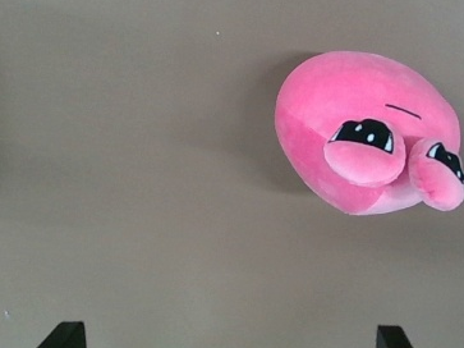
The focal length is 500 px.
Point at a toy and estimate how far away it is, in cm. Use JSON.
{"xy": [366, 129], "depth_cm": 39.2}
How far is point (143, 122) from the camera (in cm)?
56.3
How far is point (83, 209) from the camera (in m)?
0.596
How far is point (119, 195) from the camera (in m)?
0.590
